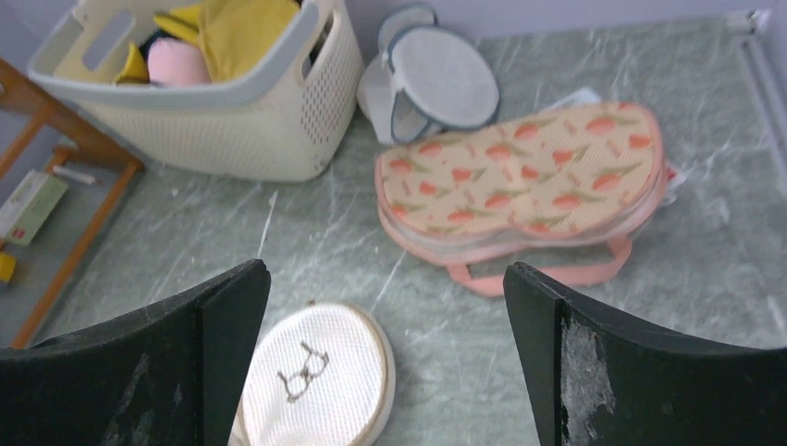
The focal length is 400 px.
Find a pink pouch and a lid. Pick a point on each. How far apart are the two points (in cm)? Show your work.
Pink pouch: pixel (550, 180), depth ~ 46.2 cm
Lid: pixel (444, 76), depth ~ 52.6 cm
Offset in the image plane ~ 18.4 cm
Depth offset = 52.6 - 46.2 = 6.4 cm
Total distance = sqrt(offset in the image plane**2 + depth offset**2) = sqrt(18.4**2 + 6.4**2) = 19.5 cm
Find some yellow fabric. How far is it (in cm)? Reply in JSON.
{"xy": [241, 23], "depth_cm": 52.0}
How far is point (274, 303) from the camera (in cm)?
49.2
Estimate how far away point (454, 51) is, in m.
0.547
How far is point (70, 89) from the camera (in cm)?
46.7
